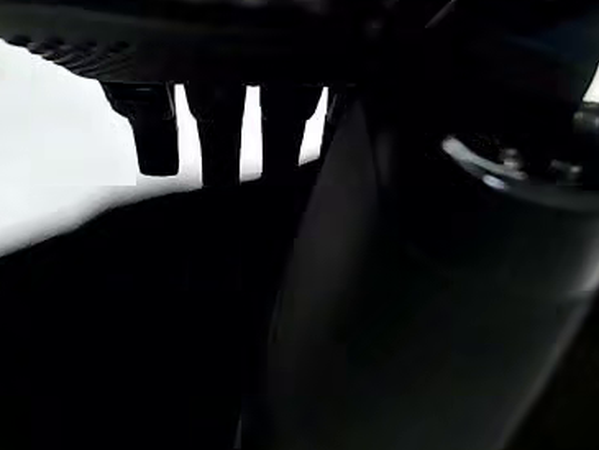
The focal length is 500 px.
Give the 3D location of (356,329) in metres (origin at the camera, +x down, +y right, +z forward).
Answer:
(0.013, 0.007, 0.064)

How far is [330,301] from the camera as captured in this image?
2.59 inches

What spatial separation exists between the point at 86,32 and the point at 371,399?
61 mm

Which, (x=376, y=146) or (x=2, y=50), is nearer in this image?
(x=376, y=146)

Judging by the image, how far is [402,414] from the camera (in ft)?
0.23

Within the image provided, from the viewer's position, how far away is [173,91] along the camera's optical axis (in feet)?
0.39

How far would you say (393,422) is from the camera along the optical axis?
6.9cm

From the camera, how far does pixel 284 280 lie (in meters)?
0.07

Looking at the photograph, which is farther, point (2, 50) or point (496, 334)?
point (2, 50)

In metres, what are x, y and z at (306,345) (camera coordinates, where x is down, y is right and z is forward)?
(0.016, 0.001, 0.070)

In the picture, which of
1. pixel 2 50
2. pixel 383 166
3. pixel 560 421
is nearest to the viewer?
pixel 383 166

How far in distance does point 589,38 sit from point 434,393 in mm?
47

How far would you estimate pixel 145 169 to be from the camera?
133 millimetres

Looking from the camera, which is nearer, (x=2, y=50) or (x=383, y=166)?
(x=383, y=166)

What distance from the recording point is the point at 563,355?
0.499ft

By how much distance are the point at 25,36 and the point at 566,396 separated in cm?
15.4

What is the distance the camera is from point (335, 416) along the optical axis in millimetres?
71

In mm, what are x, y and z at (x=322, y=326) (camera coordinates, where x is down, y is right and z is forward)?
(13, 3, 68)

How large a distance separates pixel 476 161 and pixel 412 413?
34 mm

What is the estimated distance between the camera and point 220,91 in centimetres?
10.3

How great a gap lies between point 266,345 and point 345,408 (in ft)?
0.05

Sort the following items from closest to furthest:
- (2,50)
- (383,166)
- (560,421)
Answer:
(383,166), (560,421), (2,50)
